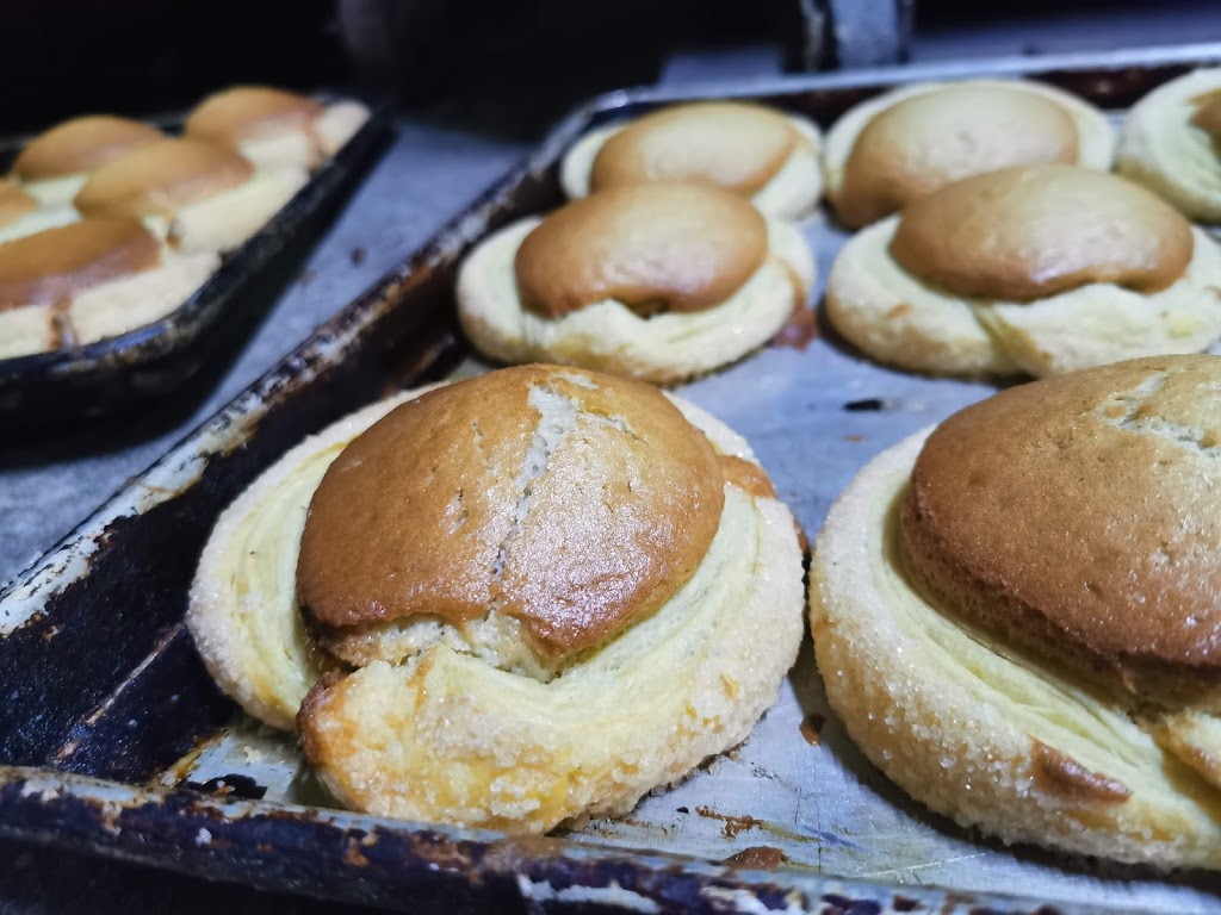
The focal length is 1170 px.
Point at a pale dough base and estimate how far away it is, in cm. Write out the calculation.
Location: (485, 709)
Endpoints: (202, 651), (778, 679)
Apparent size = √((778 − 202)² + (679 − 651)²) = 577 px
True size ≈ 10.1 cm
Depth = focal length × true size / apparent size = 1170 × 10.1 / 577 = 20.5 cm
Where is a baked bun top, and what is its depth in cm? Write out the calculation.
Location: (516, 509)
Endpoints: (304, 539), (721, 479)
Apparent size = √((721 − 304)² + (539 − 479)²) = 421 px
True size ≈ 7.8 cm
Depth = focal length × true size / apparent size = 1170 × 7.8 / 421 = 21.7 cm
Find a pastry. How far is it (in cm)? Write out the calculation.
Location: (504, 596)
Endpoints: (187, 620), (798, 576)
Apparent size = √((798 − 187)² + (620 − 576)²) = 613 px
True size ≈ 11.1 cm
Depth = focal length × true size / apparent size = 1170 × 11.1 / 613 = 21.2 cm
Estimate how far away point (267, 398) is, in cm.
26.1
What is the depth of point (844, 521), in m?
0.23
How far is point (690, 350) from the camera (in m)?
0.29
